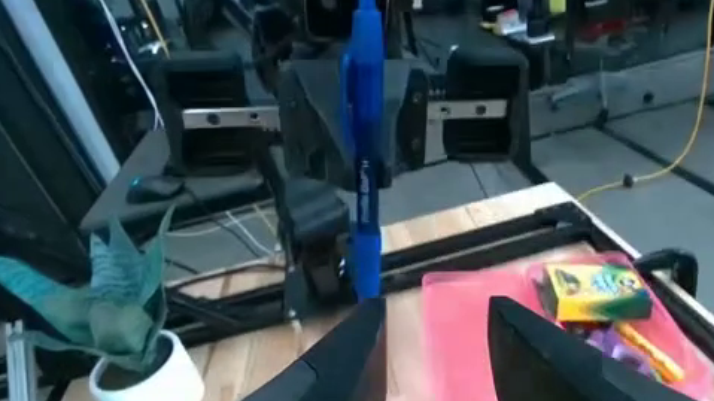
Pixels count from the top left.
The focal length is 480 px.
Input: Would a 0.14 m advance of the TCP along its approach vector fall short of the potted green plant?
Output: Yes.
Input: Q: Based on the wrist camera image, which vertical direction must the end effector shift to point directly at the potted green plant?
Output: Needs to go down.
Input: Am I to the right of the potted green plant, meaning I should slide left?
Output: Yes.
